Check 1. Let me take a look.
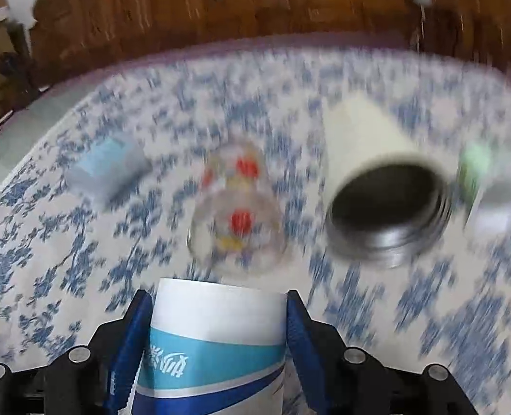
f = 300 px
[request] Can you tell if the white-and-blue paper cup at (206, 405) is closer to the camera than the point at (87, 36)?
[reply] yes
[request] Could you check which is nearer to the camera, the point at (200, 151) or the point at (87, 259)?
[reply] the point at (87, 259)
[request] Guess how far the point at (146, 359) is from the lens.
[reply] 0.089m
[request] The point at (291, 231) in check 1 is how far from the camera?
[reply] 0.240m
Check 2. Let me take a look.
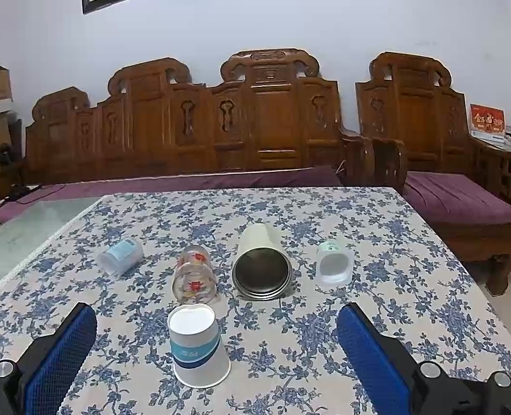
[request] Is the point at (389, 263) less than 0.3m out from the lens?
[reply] no
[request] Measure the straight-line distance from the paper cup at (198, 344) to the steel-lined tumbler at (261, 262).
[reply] 0.198m
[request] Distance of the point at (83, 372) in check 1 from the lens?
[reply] 0.060m
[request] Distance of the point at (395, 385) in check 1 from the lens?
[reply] 0.068m
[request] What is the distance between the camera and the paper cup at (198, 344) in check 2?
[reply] 0.277m
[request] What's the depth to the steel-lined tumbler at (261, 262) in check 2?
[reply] 0.456m
